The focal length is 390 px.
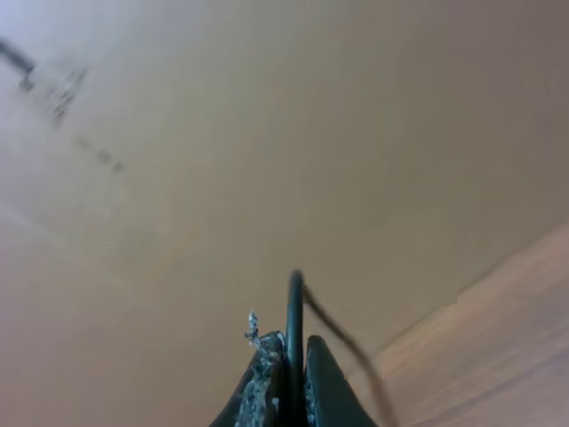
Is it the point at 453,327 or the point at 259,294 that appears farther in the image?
the point at 259,294

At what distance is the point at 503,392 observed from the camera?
0.427m

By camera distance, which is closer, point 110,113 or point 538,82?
point 538,82

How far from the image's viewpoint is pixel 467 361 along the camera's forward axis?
0.493m

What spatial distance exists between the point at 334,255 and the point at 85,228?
15.55 inches

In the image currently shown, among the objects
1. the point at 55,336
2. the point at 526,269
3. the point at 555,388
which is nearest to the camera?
the point at 555,388

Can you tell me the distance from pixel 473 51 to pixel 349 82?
14.9 centimetres

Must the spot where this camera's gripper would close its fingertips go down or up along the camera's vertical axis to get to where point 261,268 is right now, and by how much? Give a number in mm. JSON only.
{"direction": "down", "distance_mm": 53}

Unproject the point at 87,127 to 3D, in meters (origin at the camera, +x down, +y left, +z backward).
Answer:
(-0.119, 0.272, -0.541)

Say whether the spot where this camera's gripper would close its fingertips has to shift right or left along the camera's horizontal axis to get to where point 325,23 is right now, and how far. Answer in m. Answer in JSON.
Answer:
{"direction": "right", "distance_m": 0.044}

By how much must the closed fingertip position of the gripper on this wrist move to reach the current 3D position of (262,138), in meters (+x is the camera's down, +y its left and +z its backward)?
(-0.135, 0.033, -0.423)

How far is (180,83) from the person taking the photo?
1.632 ft

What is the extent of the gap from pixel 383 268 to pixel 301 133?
242 mm

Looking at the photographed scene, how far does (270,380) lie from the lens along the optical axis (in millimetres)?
68

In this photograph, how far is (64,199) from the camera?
60.1cm

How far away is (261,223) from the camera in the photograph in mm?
577

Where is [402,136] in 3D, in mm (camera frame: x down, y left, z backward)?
(-100, -154, -494)

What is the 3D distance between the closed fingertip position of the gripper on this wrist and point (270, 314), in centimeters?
57.4

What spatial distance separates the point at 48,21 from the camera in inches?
18.83

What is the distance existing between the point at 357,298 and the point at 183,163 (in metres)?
0.339

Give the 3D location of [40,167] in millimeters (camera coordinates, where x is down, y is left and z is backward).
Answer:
(-67, 359, -580)

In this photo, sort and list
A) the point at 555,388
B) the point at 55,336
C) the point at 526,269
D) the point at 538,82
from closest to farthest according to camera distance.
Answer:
the point at 555,388
the point at 538,82
the point at 526,269
the point at 55,336

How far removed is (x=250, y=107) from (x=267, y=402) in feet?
1.546

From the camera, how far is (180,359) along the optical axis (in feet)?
2.382

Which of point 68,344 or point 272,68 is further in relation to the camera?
point 68,344

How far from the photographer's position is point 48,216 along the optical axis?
2.031 feet

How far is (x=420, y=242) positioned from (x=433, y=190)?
0.083 m
